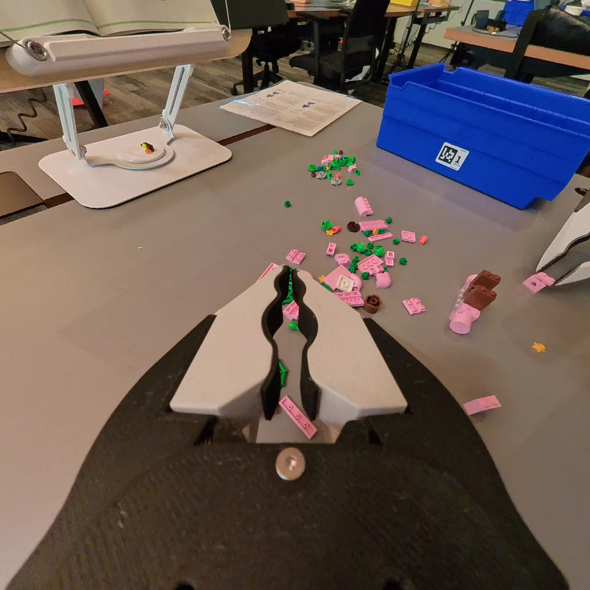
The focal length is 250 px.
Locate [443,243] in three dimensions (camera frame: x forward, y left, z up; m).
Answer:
(0.313, -0.188, 0.065)

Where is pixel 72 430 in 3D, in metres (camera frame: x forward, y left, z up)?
(0.163, 0.146, -0.089)

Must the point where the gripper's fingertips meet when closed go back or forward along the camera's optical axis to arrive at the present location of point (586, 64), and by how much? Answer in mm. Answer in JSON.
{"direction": "forward", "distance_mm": 853}

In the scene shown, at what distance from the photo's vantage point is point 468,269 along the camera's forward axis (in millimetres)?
289

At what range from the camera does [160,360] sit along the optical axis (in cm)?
7.7

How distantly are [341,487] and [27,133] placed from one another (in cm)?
284.9

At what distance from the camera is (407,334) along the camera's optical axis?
0.752ft

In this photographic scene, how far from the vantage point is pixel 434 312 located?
0.810 ft

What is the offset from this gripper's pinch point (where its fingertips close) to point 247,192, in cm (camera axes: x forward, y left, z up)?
(19.0, 6.6, 12.7)

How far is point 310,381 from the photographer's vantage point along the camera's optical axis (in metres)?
0.075

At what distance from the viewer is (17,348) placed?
0.191 meters

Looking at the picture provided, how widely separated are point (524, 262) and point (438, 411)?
13.74 inches

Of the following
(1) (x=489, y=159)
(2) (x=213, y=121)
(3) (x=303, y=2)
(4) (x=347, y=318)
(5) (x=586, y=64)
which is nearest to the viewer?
(4) (x=347, y=318)

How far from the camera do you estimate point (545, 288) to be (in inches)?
10.96

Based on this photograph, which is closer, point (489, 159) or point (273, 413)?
point (273, 413)

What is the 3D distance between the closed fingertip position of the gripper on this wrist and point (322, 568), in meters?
0.128

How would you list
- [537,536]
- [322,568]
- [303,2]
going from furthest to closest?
1. [303,2]
2. [537,536]
3. [322,568]

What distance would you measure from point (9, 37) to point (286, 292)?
262mm

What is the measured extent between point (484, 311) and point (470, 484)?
0.257 metres

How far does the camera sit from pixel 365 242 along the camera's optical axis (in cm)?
30.1

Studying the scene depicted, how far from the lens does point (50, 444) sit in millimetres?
158

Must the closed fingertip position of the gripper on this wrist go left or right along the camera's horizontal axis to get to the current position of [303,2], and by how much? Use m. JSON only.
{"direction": "right", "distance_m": 0.065}

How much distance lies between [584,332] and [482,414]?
164 mm

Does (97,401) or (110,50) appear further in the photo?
(110,50)

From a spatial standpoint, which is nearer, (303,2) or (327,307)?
(327,307)

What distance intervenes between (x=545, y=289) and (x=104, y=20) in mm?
505

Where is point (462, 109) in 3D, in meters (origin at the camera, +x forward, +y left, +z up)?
(0.349, -0.236, 0.262)
